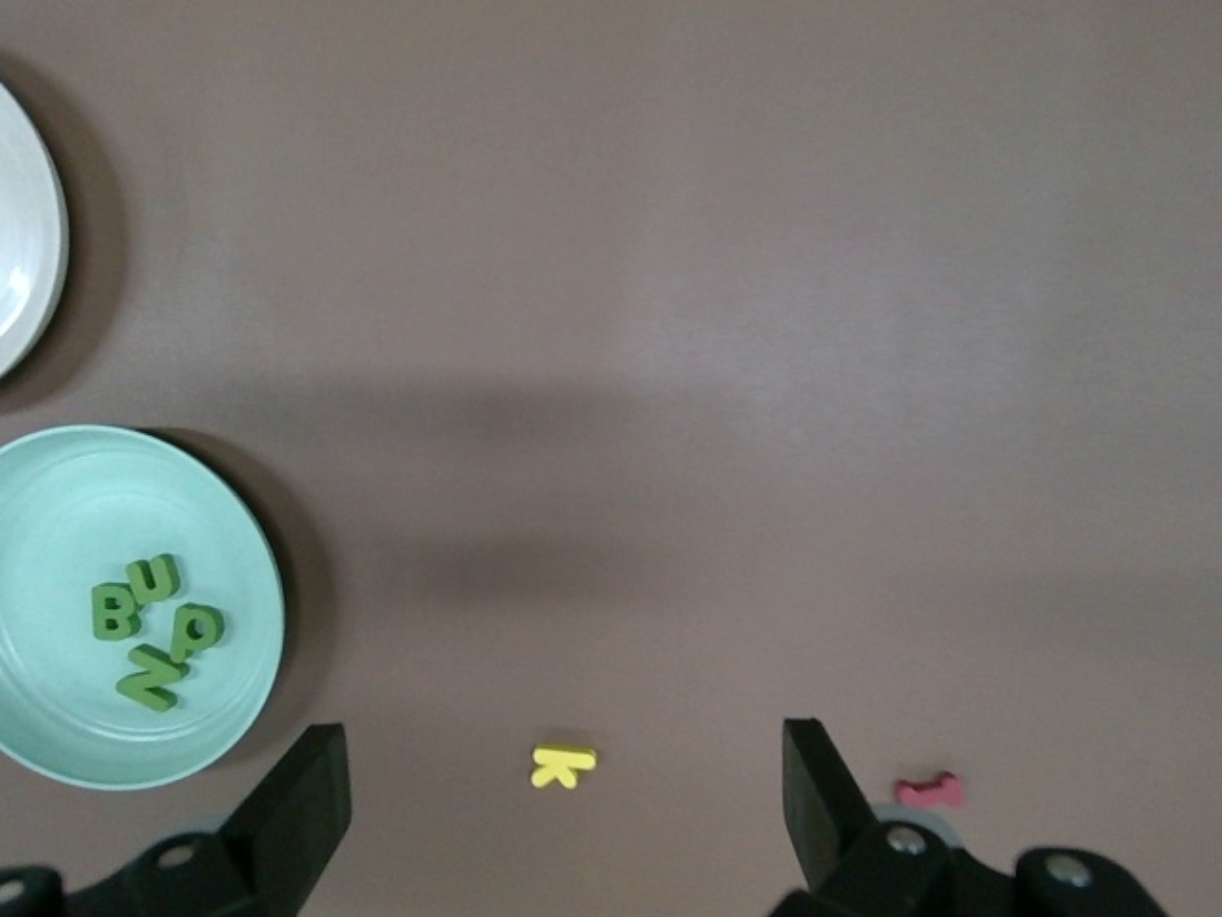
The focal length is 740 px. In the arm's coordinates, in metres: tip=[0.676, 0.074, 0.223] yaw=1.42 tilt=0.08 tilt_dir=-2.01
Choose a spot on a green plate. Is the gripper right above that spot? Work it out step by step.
Green plate: pixel (96, 497)
Spot straight below the gripper: (625, 534)
Offset right in the picture ≈ -0.289 m
Offset up in the picture ≈ 0.021 m
Picture right, in the arm's axes = (cos(yaw), sin(yaw)) = (cos(1.42), sin(1.42)) = (0.150, 0.989)
Picture up, in the arm's axes = (-sin(yaw), cos(yaw)) = (-0.989, 0.150)
Move = offset right · picture right + offset up · picture up = -0.289 · (0.150, 0.989) + 0.021 · (-0.989, 0.150) = (-0.064, -0.283) m
Target = tip + move = (0.676, 0.074) + (-0.064, -0.283) = (0.612, -0.209) m
Distance to move = √((-0.064)² + (-0.283)²) = 0.290 m
Lined up (within 0.02 m)? 0.290 ≥ 0.02, so no
